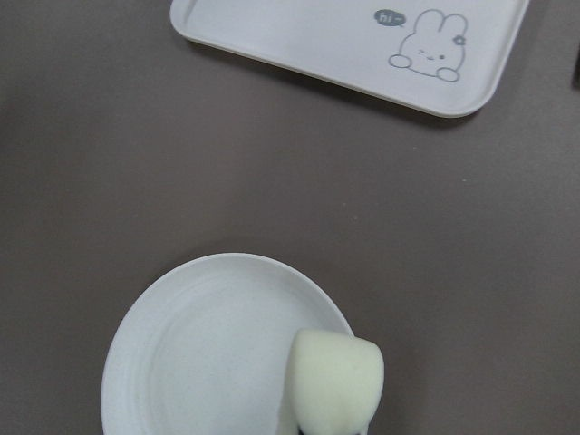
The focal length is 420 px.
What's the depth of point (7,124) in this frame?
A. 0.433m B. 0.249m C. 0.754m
A
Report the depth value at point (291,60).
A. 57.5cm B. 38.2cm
B
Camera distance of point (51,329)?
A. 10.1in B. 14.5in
B
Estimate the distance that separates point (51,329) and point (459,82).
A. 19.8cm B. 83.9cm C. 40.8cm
C
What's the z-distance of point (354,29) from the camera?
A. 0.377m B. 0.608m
A
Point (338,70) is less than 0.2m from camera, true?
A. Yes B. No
B
